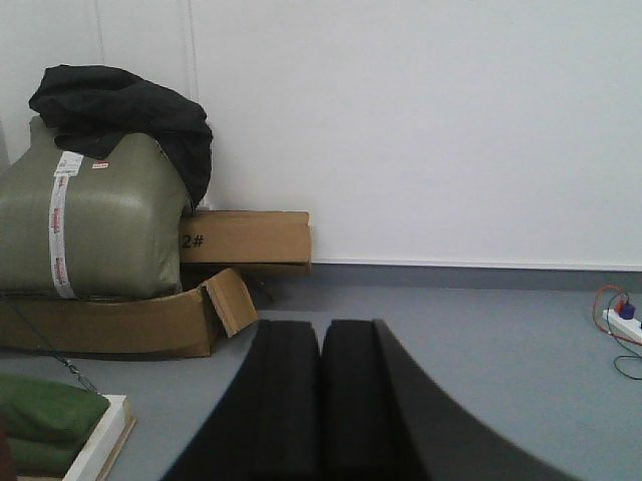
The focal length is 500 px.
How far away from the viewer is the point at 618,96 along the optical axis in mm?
1818

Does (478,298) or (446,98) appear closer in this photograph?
(446,98)

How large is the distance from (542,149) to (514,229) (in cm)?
33.2

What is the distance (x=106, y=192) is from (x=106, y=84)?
0.398 m

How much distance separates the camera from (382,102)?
1861 mm

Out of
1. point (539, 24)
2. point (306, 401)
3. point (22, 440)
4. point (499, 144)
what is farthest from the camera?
point (499, 144)

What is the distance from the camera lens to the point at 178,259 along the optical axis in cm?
161.2

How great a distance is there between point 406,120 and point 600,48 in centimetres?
70.8

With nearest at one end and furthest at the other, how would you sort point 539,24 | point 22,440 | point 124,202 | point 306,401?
1. point 306,401
2. point 22,440
3. point 124,202
4. point 539,24

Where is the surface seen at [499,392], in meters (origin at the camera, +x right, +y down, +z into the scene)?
(0.528, 0.498, 1.483)

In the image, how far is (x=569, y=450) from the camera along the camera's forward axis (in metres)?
1.272

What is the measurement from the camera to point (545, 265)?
2.050 meters

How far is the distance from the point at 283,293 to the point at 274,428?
6.529ft

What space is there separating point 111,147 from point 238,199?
1.787ft

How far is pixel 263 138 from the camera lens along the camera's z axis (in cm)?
193.0

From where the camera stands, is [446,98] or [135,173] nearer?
[135,173]

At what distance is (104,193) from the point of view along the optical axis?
1.521m

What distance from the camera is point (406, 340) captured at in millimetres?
1733

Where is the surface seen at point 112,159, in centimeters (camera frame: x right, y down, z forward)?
(-66.4, -20.8, 159.8)

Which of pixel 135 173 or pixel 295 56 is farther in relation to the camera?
pixel 295 56

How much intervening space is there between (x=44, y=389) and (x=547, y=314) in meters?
1.683

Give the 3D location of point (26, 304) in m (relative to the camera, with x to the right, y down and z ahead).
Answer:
(-0.902, 0.244, 1.539)

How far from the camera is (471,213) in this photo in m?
1.994
